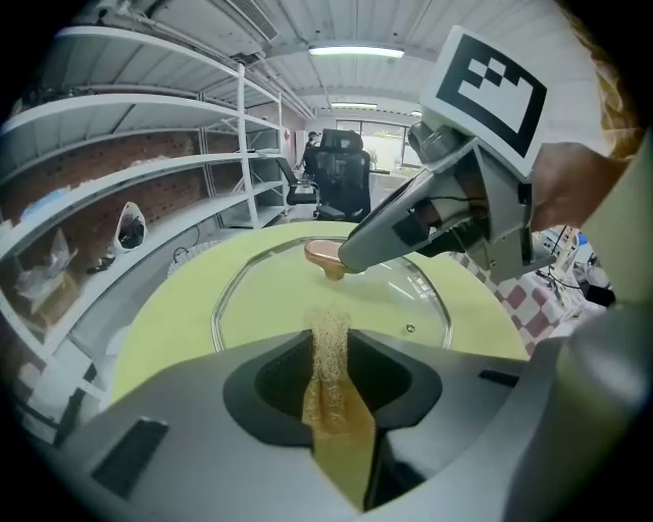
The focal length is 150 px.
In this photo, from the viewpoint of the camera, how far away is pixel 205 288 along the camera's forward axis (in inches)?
8.17

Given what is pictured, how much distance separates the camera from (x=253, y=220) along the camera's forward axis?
1690mm

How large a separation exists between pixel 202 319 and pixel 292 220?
97.33 inches

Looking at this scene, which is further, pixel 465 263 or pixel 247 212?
pixel 247 212

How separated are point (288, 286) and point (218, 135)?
8.247ft

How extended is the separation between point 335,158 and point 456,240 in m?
1.163

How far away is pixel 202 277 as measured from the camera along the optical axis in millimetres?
225

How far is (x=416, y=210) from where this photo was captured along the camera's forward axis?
0.087 m

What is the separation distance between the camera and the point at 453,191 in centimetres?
7.1

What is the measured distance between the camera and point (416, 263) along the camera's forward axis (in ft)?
0.885

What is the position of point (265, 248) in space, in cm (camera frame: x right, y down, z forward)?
(-12.9, -1.9, 30.8)

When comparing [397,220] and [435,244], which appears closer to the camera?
[397,220]

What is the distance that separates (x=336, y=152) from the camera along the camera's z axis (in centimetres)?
101.8

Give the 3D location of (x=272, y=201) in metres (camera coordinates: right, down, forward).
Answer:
(-0.980, -1.008, 2.594)

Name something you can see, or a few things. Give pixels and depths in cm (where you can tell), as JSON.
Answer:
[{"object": "lid", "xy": [388, 297], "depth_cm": 20.5}, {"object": "tan scrub sponge", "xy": [332, 378]}]

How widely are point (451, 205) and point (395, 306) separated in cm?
15.1

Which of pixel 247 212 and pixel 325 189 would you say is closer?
pixel 325 189

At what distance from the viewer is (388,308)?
0.189 m
